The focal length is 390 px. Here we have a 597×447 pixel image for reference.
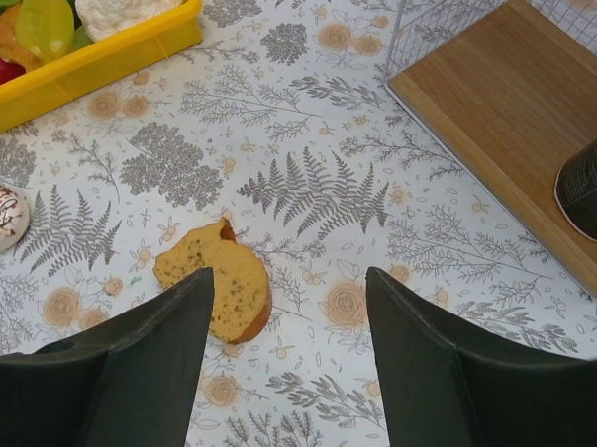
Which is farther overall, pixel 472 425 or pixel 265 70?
pixel 265 70

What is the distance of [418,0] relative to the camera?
1.541ft

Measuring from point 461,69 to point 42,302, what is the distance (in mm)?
506

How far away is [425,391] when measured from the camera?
0.08 m

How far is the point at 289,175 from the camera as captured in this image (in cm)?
41.3

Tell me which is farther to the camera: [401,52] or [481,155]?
[401,52]

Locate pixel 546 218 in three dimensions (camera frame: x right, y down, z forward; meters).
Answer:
(0.233, -0.005, 0.367)

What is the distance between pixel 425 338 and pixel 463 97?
0.39 metres

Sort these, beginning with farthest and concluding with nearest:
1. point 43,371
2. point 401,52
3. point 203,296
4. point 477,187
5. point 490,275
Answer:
point 401,52, point 477,187, point 490,275, point 203,296, point 43,371

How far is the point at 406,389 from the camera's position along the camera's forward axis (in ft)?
0.32

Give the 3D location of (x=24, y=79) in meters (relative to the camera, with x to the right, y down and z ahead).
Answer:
(-0.287, -0.151, 0.399)

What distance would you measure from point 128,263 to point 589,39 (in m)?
0.56

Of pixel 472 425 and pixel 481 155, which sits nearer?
pixel 472 425

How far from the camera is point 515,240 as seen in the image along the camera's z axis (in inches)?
14.78

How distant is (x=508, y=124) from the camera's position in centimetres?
39.9

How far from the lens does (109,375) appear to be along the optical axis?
0.07 metres

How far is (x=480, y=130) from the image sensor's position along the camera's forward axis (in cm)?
39.9

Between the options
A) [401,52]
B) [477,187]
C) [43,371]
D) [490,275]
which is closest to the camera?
[43,371]

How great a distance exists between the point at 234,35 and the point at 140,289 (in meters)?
0.32

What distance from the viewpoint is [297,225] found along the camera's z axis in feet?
1.30

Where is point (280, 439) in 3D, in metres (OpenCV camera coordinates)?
(-0.016, 0.191, 0.339)

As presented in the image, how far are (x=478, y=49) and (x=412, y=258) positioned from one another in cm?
24.6

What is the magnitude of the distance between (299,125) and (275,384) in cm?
26.8
